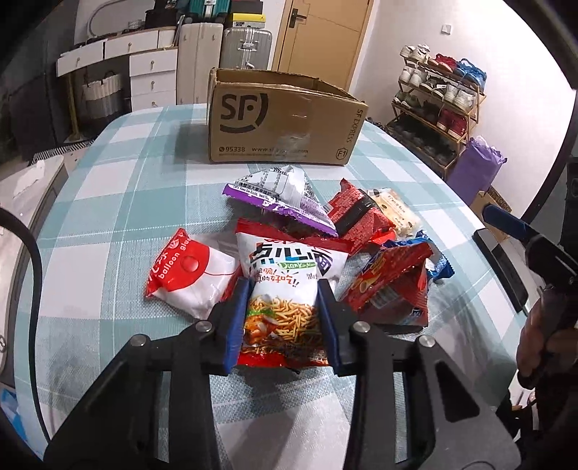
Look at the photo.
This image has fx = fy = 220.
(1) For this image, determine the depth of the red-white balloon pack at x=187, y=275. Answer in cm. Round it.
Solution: 15 centimetres
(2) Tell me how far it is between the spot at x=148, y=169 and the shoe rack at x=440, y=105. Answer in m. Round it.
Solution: 2.15 metres
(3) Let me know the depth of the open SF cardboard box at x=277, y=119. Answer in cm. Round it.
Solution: 28 centimetres
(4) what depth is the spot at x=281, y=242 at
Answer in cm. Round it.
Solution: 14 centimetres
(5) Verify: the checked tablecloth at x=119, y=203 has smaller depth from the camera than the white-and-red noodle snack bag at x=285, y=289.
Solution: No
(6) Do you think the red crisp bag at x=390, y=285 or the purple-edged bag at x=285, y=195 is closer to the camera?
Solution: The red crisp bag
